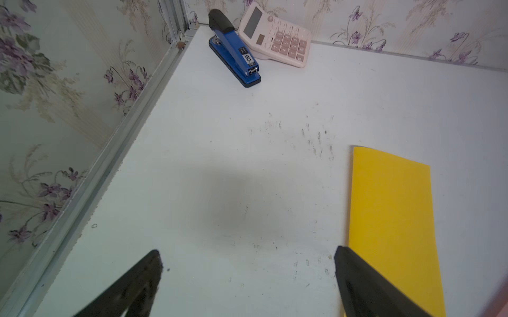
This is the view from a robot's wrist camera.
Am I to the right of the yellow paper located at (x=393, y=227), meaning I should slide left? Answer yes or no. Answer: no
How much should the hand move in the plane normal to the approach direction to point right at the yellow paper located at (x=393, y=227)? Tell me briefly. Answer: Shift 17.6 centimetres to the right and 8.5 centimetres down.
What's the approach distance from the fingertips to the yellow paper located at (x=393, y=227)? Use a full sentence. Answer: Only counting the approach direction, the yellow paper located at (x=393, y=227) is forward of the fingertip plane by 9.6 centimetres.
